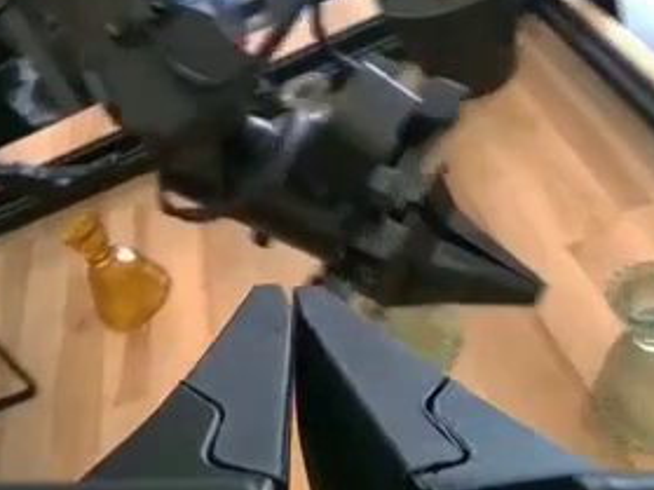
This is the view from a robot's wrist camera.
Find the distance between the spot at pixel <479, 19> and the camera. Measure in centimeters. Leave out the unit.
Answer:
62.1
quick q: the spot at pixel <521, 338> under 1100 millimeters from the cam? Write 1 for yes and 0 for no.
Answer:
1
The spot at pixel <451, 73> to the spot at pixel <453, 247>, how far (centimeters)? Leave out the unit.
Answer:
30.7
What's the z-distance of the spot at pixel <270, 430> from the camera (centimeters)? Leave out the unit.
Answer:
6.7
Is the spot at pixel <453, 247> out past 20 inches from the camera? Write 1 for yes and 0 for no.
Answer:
0
